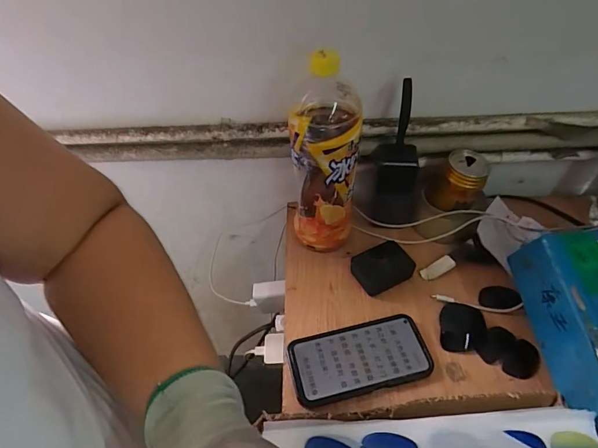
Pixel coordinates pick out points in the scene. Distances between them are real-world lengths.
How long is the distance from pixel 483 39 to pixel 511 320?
0.369 meters

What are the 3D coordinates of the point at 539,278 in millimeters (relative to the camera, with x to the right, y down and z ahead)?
(273, 62, 456)

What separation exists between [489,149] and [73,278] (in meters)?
0.566

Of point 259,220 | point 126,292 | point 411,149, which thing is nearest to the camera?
point 126,292

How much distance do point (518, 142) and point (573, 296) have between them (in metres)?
0.268

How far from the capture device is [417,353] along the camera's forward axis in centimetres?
48.7

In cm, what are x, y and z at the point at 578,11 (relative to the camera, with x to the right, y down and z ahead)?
(36.1, -27.5, 52.1)

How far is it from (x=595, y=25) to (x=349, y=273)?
0.479 metres

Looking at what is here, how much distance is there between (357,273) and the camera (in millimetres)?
567

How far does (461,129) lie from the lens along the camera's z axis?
0.574m

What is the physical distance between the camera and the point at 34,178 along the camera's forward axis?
26.5cm

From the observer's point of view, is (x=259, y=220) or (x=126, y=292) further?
(x=259, y=220)

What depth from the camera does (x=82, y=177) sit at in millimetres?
313

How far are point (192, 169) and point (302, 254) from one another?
211 mm

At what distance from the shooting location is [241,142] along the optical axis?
0.585 meters

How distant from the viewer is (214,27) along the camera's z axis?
0.395 metres

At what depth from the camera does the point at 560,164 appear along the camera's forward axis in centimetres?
63.8

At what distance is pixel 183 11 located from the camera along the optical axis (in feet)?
1.358

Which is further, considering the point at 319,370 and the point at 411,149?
the point at 411,149

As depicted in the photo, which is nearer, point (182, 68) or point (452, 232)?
point (182, 68)

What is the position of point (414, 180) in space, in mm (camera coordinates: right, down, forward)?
(162, -62, 569)

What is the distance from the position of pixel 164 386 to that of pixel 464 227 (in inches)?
18.90

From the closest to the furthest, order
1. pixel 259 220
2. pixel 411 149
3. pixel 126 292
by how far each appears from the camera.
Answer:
pixel 126 292, pixel 411 149, pixel 259 220
